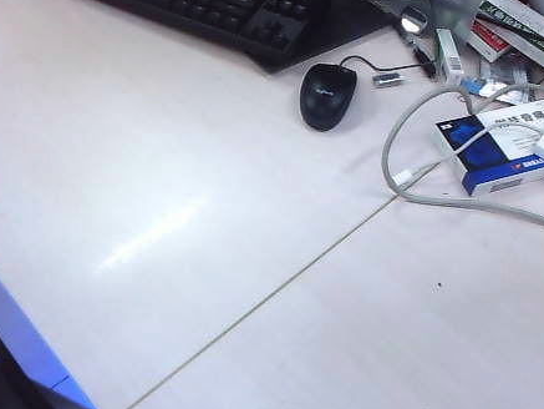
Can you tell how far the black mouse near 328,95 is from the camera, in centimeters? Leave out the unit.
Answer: 64.0
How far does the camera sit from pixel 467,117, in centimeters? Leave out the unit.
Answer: 63.7
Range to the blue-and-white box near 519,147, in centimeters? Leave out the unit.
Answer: 61.1
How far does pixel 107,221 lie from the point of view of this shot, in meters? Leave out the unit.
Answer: 0.570
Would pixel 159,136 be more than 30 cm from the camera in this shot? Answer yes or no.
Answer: Yes.
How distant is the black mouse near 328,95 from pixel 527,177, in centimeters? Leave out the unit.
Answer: 24.0
